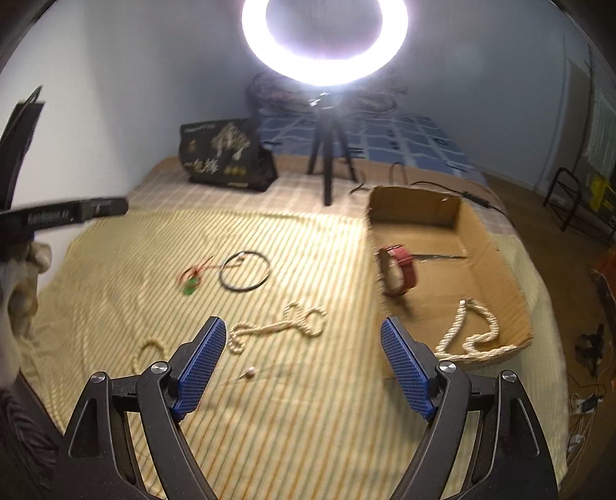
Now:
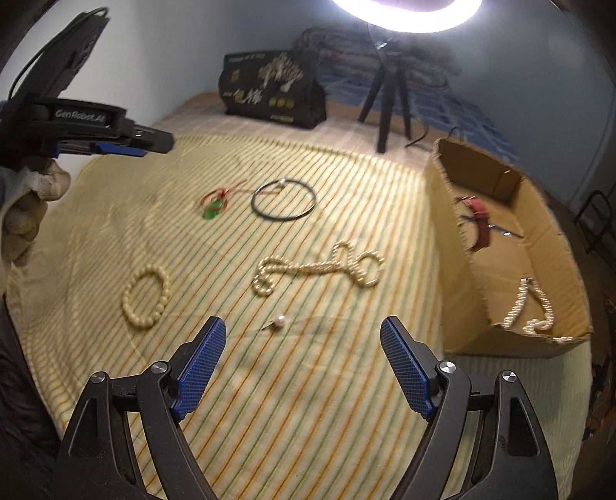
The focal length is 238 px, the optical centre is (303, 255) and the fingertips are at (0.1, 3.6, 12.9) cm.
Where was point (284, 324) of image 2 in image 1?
[255, 372]
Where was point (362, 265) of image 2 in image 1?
[309, 320]
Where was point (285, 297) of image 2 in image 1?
[253, 352]
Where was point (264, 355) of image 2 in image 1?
[244, 395]
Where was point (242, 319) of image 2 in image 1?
[225, 372]
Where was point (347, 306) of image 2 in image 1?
[300, 353]
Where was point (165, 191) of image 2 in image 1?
[149, 269]
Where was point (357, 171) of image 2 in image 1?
[304, 232]
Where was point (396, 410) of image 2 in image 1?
[346, 426]
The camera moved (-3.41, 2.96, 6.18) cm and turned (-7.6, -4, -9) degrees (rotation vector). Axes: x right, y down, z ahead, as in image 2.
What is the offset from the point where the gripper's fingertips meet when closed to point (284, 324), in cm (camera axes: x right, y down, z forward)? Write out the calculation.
Same point in image 1: (255, 372)
Lens distortion: too large to triangulate
Depth ≈ 16.8 cm
Right of the camera = (x - centre x) · depth / focal length = (284 - 303) · 16.8 / 238 = -1.3 cm
Down from the camera = (y - centre y) · depth / focal length = (324 - 255) · 16.8 / 238 = 4.9 cm
Offset = (right, down, depth) - fingertips = (-1.3, 4.9, 16.8) - (0.1, 3.6, 12.9) = (-1.4, 1.3, 3.9) cm
Between the fingers? no
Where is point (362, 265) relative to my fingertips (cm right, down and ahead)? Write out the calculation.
Same point in image 1: (309, 320)
Lens distortion: small
With the camera's turn undone = (309, 320) rotated by (7.6, 4, 9) degrees = (318, 289)
Parallax in x = 318 - 362 = -44 px
Pixels from centre = 318 - 303 = 15 px
Depth = (focal length · move right - pixels from centre · move ahead) / parallax = (238 · (-3.41) - 15 · 6.18) / (-44) = (-811.58 - 92.7) / (-44) = -904.28 / (-44) = 20.6 cm
Right of the camera ≈ 5.3 cm
Down from the camera ≈ 0.9 cm
Offset = (right, down, depth) - fingertips = (5.3, 0.9, 20.6) - (0.1, 3.6, 12.9) = (5.2, -2.7, 7.7) cm
Between the fingers? no
